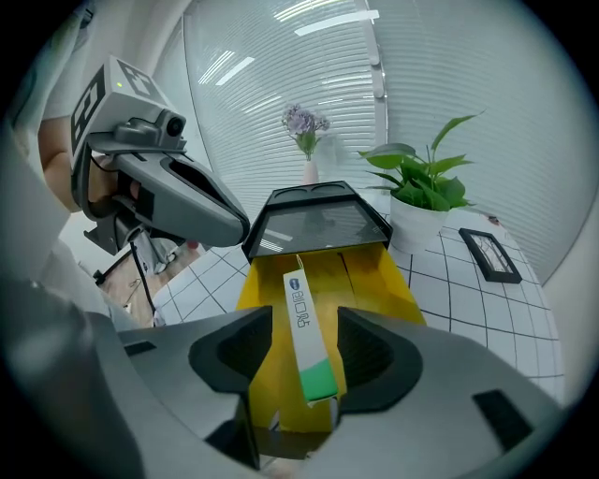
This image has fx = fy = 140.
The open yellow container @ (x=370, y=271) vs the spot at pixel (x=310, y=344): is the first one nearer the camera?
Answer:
nope
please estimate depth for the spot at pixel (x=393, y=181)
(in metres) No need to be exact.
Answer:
Estimated at 0.21 m.
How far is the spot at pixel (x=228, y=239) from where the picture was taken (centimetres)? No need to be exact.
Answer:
Roughly 9 cm.
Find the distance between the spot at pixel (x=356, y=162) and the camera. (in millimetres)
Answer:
Approximately 468 mm.
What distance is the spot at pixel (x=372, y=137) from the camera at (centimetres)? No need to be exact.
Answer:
I'd say 38 cm.
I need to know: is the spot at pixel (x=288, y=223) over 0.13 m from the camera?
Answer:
yep
